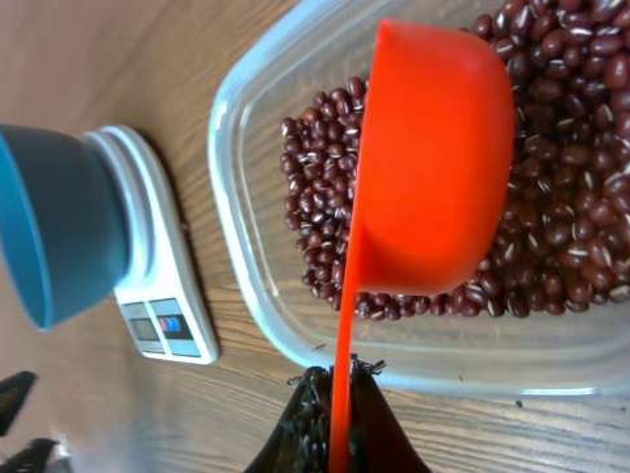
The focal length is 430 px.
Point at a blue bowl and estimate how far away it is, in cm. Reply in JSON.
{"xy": [46, 179], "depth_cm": 28.8}
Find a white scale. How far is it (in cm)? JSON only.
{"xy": [158, 293], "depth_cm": 36.8}
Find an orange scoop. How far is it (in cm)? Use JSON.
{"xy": [437, 138], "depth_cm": 9.1}
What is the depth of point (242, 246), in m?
0.174
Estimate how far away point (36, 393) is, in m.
1.061
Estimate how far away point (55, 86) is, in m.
0.512
